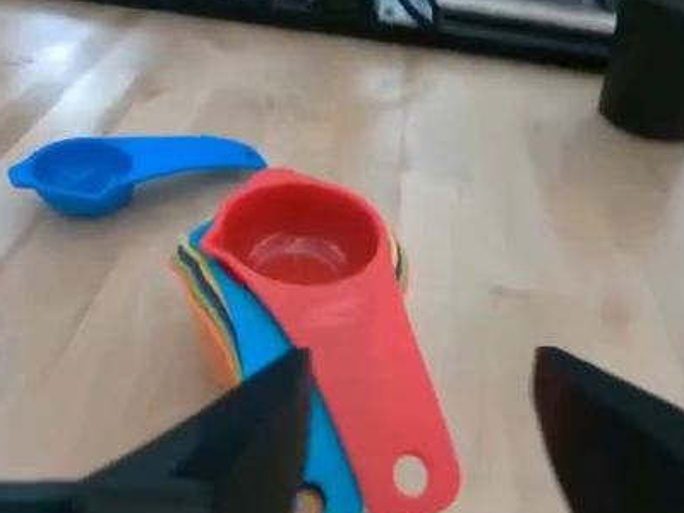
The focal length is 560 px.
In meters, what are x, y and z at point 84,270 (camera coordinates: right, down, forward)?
(-0.119, 0.007, 0.264)

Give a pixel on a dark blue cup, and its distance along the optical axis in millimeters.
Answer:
(126, 168), 298 millimeters

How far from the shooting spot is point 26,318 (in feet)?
0.788

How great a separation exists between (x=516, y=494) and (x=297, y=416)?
145 mm

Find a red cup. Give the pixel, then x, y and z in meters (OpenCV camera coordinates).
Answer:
(297,246), at (-0.016, -0.004, 0.209)

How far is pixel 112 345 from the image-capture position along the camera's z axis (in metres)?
0.233

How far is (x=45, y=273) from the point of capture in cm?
26.0

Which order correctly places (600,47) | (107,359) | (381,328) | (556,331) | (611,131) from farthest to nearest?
1. (600,47)
2. (611,131)
3. (556,331)
4. (107,359)
5. (381,328)

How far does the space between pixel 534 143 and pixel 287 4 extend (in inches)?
9.97

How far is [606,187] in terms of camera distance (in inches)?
14.15

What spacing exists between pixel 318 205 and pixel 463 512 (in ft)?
0.403

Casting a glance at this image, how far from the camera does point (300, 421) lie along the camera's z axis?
0.092 metres

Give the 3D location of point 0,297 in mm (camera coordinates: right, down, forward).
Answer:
(-148, 18, 247)

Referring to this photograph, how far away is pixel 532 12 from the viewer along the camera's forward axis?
0.561 metres

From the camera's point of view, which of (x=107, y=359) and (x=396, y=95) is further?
(x=396, y=95)

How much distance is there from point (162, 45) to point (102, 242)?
23.7cm

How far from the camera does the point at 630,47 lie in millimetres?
393

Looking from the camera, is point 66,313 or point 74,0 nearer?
point 66,313

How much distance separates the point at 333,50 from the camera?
0.476 m
